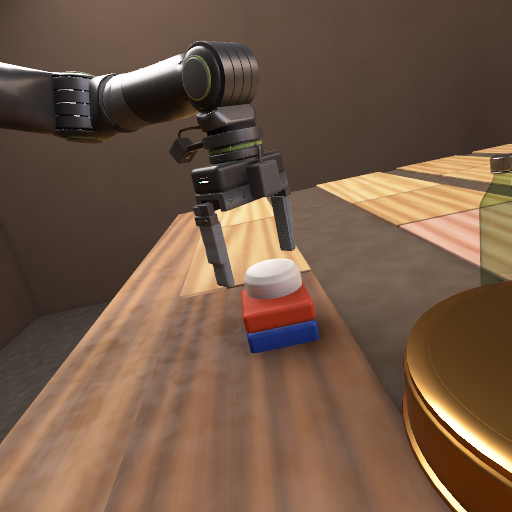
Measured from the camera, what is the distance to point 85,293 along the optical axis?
2.920m

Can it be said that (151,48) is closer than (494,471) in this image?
No

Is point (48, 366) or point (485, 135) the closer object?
point (48, 366)

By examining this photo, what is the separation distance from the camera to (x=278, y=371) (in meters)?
0.375

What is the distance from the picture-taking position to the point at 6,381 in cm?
204.4

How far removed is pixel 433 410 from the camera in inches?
8.70

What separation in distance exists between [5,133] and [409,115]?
9.312 feet

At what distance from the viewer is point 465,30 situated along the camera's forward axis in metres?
2.540

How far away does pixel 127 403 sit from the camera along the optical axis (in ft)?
1.233

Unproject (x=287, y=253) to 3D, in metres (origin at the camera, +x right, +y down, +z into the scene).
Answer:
(0.063, -0.005, 0.737)

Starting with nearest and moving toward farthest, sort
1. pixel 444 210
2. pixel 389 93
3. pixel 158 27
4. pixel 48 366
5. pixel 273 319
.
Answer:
pixel 273 319
pixel 444 210
pixel 48 366
pixel 158 27
pixel 389 93

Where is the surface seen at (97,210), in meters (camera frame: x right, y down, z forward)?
(-1.170, -0.336, 2.742)

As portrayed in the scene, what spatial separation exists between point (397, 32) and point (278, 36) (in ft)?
2.662

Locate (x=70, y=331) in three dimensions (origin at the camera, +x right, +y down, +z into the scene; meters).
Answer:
(-1.265, 0.515, 2.533)

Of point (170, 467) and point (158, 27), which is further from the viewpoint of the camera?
point (158, 27)

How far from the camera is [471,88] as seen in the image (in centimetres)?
265.0

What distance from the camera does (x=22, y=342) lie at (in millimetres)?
2520

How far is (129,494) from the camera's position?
0.889ft

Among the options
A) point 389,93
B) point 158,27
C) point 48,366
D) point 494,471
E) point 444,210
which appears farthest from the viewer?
point 389,93

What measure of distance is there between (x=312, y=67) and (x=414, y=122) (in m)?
0.841

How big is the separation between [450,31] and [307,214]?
2.354 meters

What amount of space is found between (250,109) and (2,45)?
2839 millimetres

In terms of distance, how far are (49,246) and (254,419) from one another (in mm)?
2934
